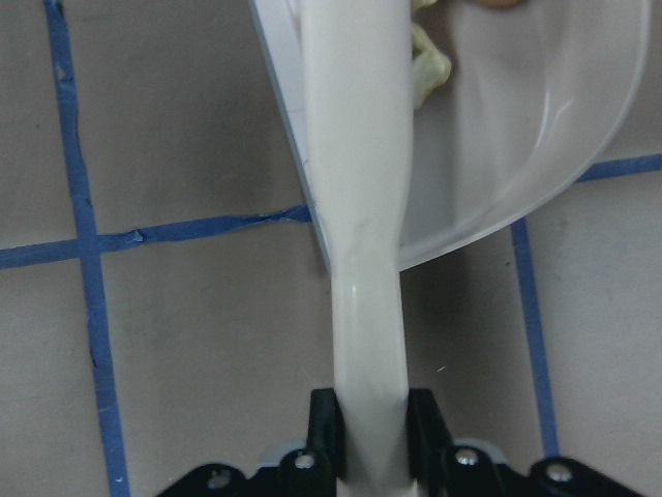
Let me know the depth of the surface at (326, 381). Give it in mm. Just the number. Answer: 263
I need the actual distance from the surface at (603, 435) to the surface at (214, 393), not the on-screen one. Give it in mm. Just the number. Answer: 226
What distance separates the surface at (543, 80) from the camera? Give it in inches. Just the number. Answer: 11
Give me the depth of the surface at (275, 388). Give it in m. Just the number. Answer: 0.26
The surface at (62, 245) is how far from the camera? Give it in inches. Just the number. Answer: 10
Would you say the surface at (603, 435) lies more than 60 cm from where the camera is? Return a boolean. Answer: False
